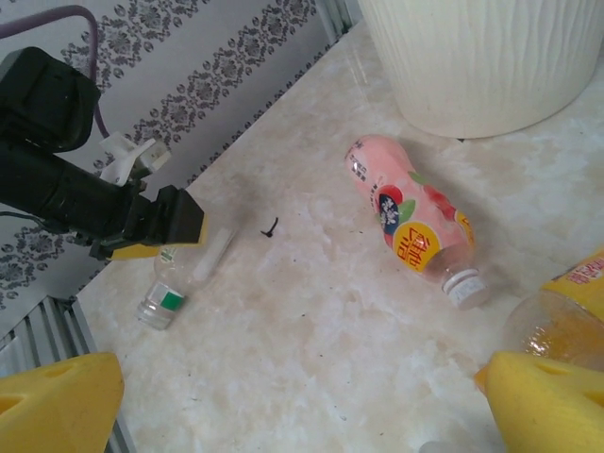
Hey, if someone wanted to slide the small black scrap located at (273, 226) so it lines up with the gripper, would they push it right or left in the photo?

Right

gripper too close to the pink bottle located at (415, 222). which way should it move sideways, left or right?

Left

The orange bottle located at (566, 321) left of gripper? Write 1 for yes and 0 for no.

0

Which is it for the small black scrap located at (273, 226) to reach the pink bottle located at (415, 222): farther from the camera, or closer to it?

Closer

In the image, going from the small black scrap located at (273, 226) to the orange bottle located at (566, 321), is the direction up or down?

Down

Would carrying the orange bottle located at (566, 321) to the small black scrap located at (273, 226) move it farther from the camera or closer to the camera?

Farther

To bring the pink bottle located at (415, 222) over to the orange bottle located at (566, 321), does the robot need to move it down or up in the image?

Down

